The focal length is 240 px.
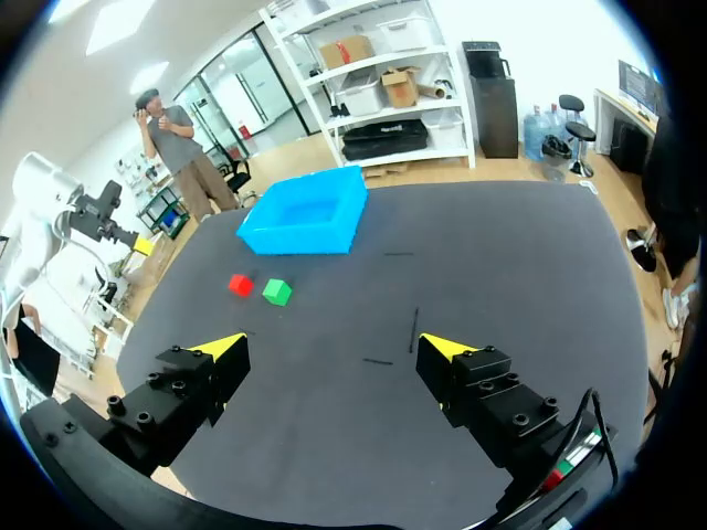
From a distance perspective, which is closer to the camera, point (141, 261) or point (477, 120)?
point (477, 120)

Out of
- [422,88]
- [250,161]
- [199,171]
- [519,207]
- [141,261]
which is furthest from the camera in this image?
[250,161]

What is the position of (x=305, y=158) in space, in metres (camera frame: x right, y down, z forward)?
(-0.447, -1.255, 2.758)

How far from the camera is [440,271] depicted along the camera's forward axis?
0.298 metres

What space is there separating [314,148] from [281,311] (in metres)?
2.984

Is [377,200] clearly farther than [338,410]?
Yes

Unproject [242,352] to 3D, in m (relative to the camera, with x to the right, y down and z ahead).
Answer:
(-0.049, 0.048, 0.103)

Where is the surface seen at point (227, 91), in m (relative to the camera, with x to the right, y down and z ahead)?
(-1.934, -2.835, 2.877)

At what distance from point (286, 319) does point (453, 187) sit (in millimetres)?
378

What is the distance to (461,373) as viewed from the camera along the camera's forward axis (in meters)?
0.067

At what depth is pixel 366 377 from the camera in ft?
0.803

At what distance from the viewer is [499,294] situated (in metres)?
0.240

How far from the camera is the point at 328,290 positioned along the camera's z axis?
1.153 ft

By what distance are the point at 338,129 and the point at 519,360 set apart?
84.39 inches

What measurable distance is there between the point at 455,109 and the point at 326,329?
6.247 ft

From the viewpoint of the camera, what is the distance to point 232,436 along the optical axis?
23.2 cm

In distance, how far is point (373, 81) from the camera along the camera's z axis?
4.186 ft

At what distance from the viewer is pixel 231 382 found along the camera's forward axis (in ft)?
0.281

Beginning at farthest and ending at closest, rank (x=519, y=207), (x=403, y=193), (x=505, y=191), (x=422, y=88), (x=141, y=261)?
(x=141, y=261) > (x=422, y=88) > (x=403, y=193) > (x=505, y=191) > (x=519, y=207)

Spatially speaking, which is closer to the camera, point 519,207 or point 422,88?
point 519,207

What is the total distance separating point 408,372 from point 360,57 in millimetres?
1762

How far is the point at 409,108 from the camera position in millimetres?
1302

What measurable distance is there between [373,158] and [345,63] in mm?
828
